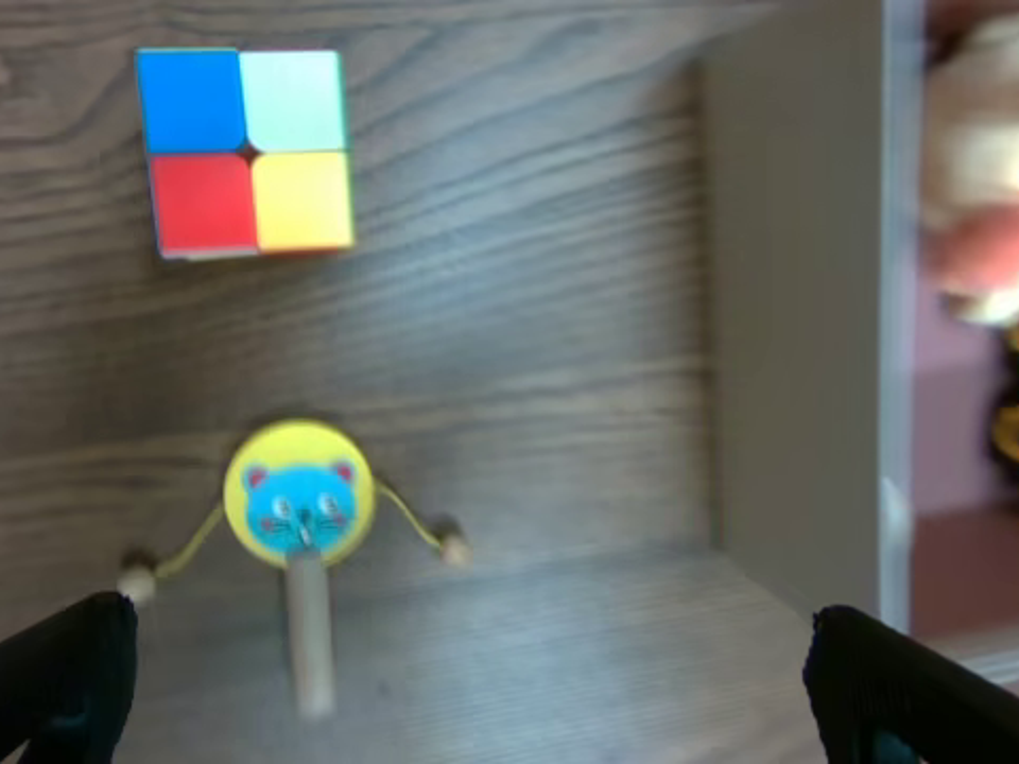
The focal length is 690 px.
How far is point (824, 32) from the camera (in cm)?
17.7
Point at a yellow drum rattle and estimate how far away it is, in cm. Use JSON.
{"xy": [300, 487], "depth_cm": 23.2}
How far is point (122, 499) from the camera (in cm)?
23.3
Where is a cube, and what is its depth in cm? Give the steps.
Position in the image: (245, 115)
Edges: (238, 51), (252, 253)
Span in pixels = √((252 - 238)² + (253 - 51)²) = 202 px
Physical span ≈ 4.9 cm
Distance = focal length × physical span / span in pixels = 690 × 4.9 / 202 = 16.7 cm
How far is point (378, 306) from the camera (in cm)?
23.6
